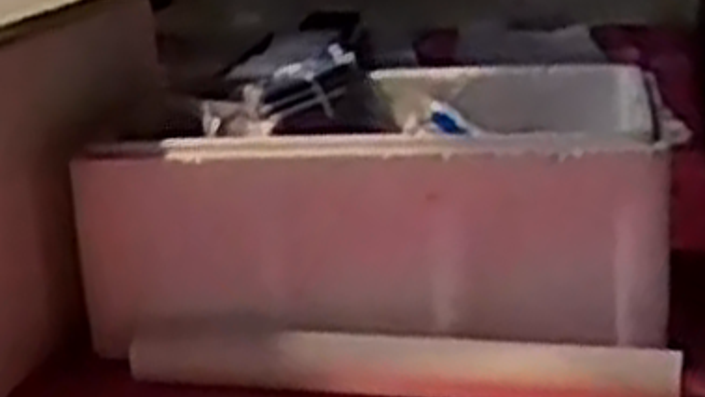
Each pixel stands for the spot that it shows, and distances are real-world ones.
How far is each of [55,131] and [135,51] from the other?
121mm

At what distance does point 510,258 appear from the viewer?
0.899m

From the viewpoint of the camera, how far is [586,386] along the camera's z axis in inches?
34.52

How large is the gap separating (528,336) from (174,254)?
232 mm

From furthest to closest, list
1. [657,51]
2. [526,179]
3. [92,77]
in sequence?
[657,51], [92,77], [526,179]

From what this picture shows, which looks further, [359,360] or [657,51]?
[657,51]

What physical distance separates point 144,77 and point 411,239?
26.1 cm

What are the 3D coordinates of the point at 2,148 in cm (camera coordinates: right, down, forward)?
(-21.6, -3.1, 91.0)

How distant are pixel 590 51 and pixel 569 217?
41.18 inches

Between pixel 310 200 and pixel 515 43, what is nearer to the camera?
pixel 310 200

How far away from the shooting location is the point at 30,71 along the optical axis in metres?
0.929

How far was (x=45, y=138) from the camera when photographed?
0.957 m

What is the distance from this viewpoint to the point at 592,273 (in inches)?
35.20

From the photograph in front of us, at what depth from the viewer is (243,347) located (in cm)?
91.7

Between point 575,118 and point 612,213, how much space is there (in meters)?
0.207

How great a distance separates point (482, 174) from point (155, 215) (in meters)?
0.209

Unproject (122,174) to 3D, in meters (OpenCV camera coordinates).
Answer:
(-0.145, -0.015, 0.921)

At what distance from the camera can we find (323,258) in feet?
3.013

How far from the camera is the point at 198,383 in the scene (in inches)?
36.45

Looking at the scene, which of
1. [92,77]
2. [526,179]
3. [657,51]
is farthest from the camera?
[657,51]

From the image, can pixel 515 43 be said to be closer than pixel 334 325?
No

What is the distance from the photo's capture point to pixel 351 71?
40.12 inches

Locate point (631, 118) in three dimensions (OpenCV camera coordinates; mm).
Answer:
(195, -56, 1012)
